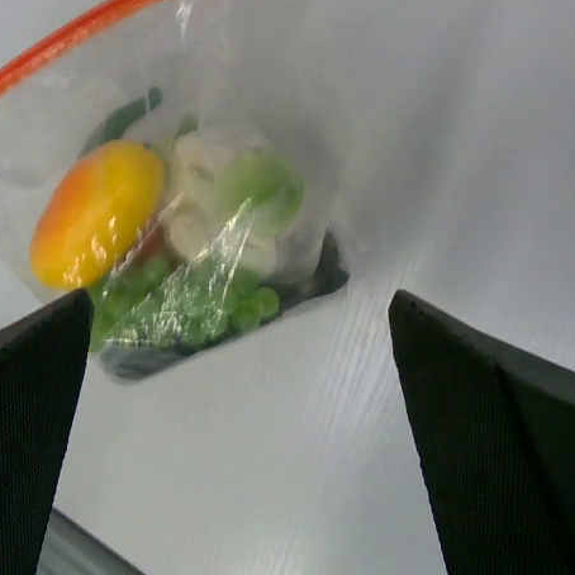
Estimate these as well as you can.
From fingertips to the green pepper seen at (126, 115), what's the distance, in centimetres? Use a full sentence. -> The straight-line distance between the gripper tips and the green pepper seen at (126, 115) is 32.2 centimetres.
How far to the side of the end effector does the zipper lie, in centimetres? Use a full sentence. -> Centering the tool tip on the zipper calls for a sideways translation of 6.0 centimetres to the left.
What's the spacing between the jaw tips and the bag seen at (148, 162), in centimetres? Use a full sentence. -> The distance from the fingertips to the bag is 19.1 centimetres.
